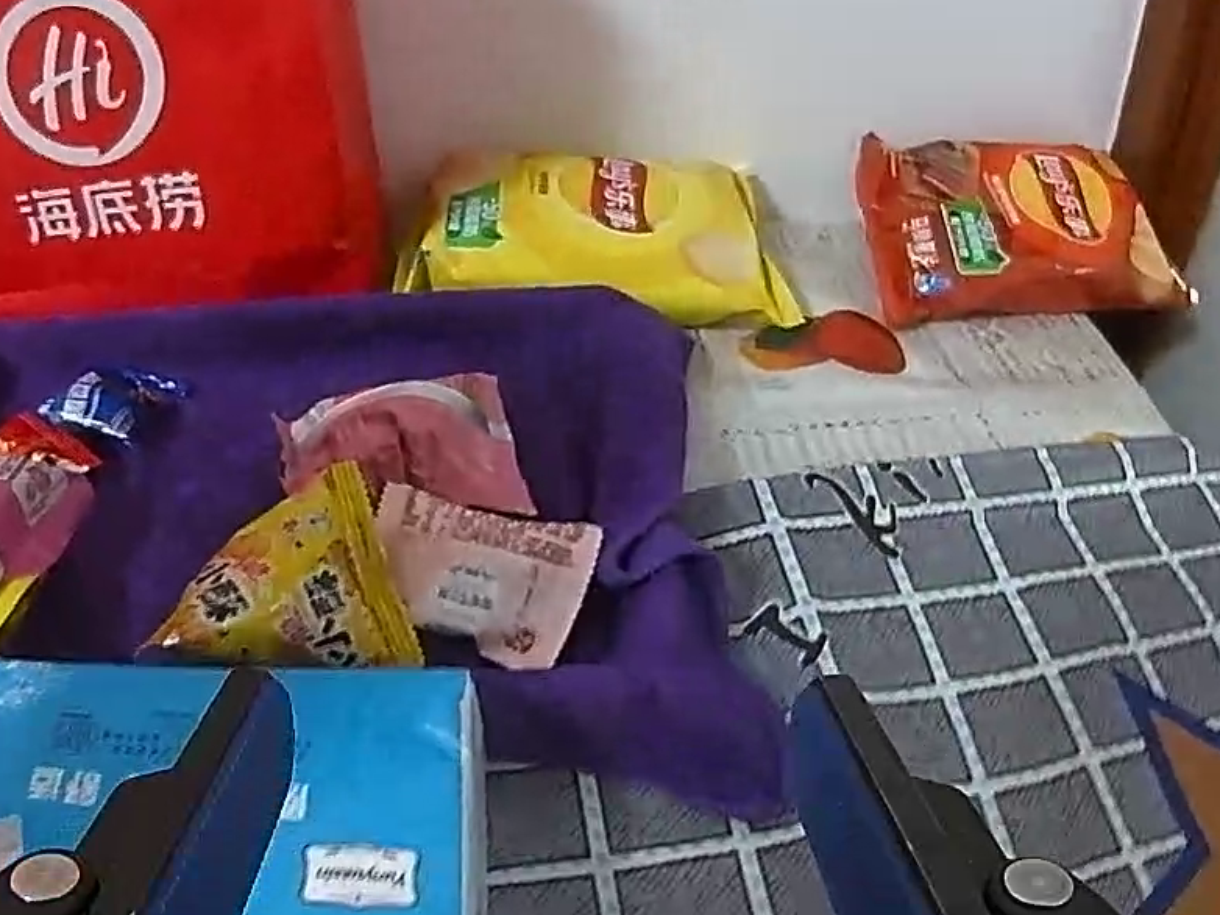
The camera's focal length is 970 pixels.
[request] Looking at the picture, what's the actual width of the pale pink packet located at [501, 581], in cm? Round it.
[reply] A gripper closing on the pale pink packet located at [501, 581] needs an opening of about 4 cm.
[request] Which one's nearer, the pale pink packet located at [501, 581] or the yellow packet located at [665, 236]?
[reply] Of the pale pink packet located at [501, 581] and the yellow packet located at [665, 236], the shallower in depth is the pale pink packet.
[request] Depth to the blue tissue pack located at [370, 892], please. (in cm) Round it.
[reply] From where the picture was taken, the blue tissue pack located at [370, 892] is about 20 cm away.
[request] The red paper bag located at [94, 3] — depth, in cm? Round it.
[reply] The distance between the lens and the red paper bag located at [94, 3] is 33 cm.
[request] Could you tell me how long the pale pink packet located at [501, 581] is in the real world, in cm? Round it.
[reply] Measured along its longest side, the pale pink packet located at [501, 581] is about 7 cm.
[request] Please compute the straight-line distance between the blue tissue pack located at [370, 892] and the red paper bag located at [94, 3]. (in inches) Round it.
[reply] From the blue tissue pack located at [370, 892] to the red paper bag located at [94, 3] it is 13 in.
